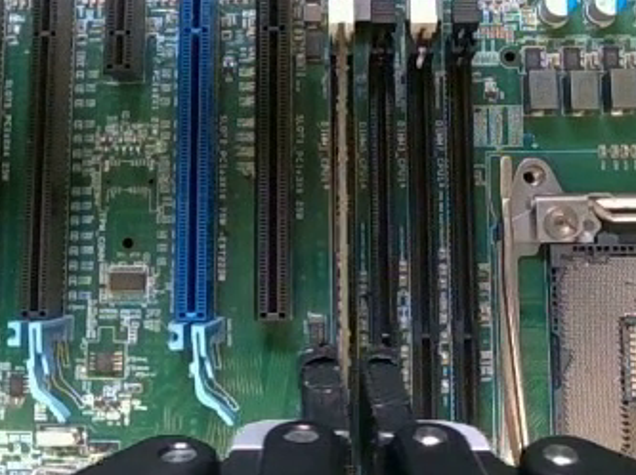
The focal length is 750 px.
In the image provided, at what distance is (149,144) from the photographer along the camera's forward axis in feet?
0.657

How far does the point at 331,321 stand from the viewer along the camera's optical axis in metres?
0.197

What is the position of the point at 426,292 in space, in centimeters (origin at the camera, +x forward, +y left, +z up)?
(19.4, -2.7, -1.4)

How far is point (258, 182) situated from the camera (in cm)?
19.5

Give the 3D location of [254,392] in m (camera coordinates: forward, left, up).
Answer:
(0.197, 0.016, -0.039)

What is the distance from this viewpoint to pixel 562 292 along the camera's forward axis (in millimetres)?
193

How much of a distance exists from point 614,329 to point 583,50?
0.237 ft

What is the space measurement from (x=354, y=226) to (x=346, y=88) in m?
0.036

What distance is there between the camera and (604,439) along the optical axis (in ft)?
0.628

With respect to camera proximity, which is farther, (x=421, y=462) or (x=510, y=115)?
(x=510, y=115)

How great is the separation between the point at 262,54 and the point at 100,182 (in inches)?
2.19

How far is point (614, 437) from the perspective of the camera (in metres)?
0.191

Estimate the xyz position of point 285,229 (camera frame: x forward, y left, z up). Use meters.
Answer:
(0.193, 0.008, 0.002)

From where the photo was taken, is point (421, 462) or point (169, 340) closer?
point (421, 462)

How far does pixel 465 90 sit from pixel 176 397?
109mm

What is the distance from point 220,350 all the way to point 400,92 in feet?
0.269

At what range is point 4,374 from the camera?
0.199 m

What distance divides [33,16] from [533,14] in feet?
0.438

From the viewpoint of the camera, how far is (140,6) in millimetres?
197

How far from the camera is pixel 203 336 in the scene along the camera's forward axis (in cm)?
18.3
